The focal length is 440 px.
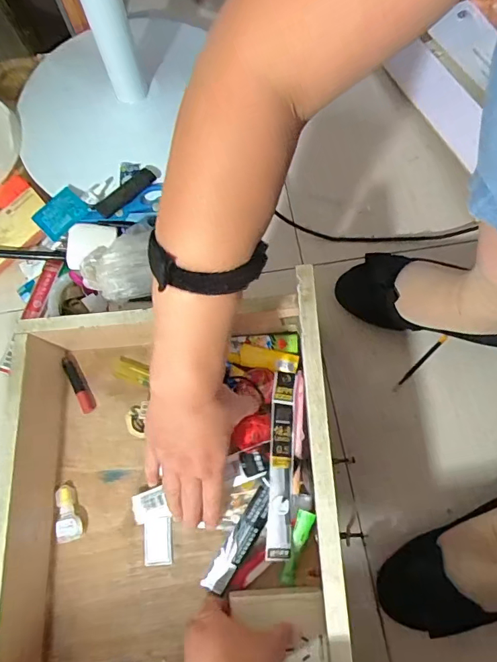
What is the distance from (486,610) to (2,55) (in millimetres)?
888

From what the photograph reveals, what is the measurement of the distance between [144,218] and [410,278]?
318mm

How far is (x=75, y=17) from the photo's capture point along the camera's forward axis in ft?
2.124

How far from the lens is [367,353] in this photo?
0.551 meters

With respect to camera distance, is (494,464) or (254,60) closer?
(254,60)

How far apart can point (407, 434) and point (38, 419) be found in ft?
1.388

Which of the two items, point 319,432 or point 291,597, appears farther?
point 291,597

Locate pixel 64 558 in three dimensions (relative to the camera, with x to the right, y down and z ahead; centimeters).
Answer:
(-19.0, 23.5, 45.9)

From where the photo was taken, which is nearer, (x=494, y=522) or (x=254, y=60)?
(x=254, y=60)

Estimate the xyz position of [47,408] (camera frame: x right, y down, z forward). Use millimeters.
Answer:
(-232, 89, 513)

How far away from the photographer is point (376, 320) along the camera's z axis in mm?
548

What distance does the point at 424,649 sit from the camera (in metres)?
0.443

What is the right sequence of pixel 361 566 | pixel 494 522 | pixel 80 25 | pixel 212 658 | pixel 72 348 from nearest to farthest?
pixel 212 658 → pixel 494 522 → pixel 361 566 → pixel 72 348 → pixel 80 25

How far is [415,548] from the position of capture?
1.465 feet

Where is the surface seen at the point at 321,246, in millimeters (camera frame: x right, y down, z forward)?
(93, -109, 570)

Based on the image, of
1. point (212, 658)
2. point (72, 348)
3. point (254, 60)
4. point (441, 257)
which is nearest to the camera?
point (254, 60)

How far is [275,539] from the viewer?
41.8 cm

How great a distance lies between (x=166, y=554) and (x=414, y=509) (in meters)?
0.268

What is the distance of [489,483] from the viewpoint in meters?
0.491

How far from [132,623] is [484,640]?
1.147 ft

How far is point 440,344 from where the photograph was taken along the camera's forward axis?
53.6 centimetres

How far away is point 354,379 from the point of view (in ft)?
1.760

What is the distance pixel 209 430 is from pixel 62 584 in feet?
0.829
